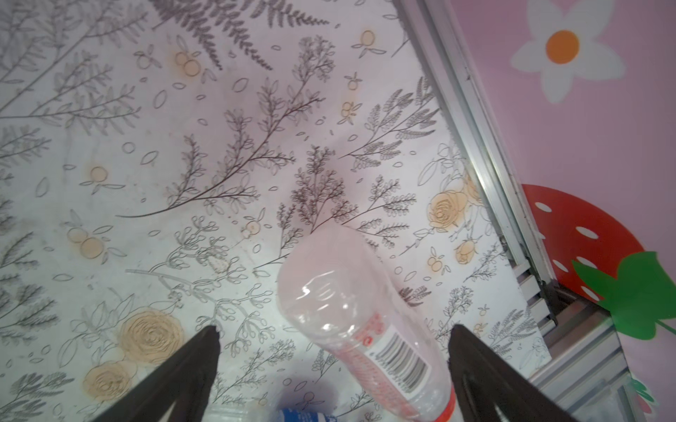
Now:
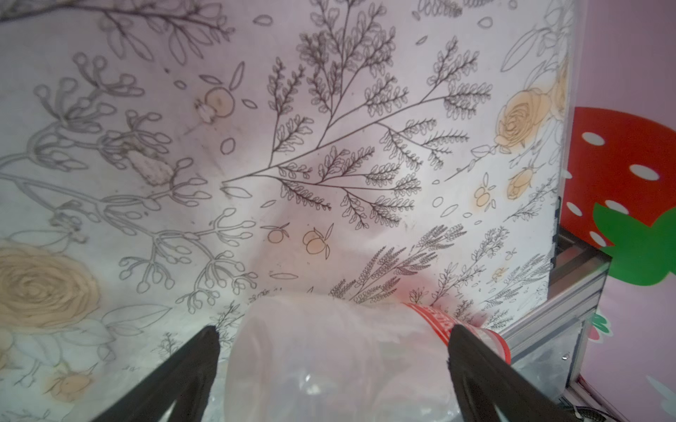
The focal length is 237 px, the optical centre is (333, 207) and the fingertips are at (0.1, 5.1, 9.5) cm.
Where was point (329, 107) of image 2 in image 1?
[311, 221]
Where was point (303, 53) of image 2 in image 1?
[294, 198]
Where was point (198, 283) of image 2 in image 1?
[238, 334]
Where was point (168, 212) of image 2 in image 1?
[224, 288]
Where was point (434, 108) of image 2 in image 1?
[378, 212]
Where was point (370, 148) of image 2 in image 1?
[340, 240]
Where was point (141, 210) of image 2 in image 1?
[210, 287]
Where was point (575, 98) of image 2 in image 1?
[517, 181]
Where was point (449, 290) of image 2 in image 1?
[434, 344]
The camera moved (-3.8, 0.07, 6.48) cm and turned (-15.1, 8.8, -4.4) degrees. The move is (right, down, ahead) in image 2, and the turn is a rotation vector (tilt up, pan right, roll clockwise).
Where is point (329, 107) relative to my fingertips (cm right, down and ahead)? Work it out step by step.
Same point in image 1: (311, 221)
Lens distortion: small
Without the rotation = (311, 221) rotated by (15.1, -8.8, 4.4) degrees = (274, 154)
Parallax in x = 274 - 329 = -55 px
Pixels from centre = 274 - 333 = -59 px
Depth = (focal length * move right - pixels from centre * move ahead) / parallax = (237 * (-3.8) - (-59) * 6.48) / (-55) = (-900.6 - (-382.32)) / (-55) = -518.28 / (-55) = 9.4 cm
Right of the camera ~ -0.2 cm
Down from the camera ~ -3.7 cm
From the fingertips = (right, down, depth) - fingertips = (-0.2, -3.7, 9.4) - (0.1, 5.1, 9.5) = (-0.3, -8.8, -0.1) cm
Would the fingertips close on that exact spot? no
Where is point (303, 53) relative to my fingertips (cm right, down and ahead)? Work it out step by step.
Same point in image 1: (294, 198)
Lens distortion: small, but non-square pixels can throw off triangulation
Depth by eye ~ 8.2 cm
Right of the camera ~ -1.1 cm
Down from the camera ~ -5.0 cm
From the fingertips = (right, down, depth) - fingertips = (-1.1, -5.0, 8.2) - (0.1, 5.1, 9.5) = (-1.2, -10.1, -1.3) cm
Would the fingertips close on that exact spot? no
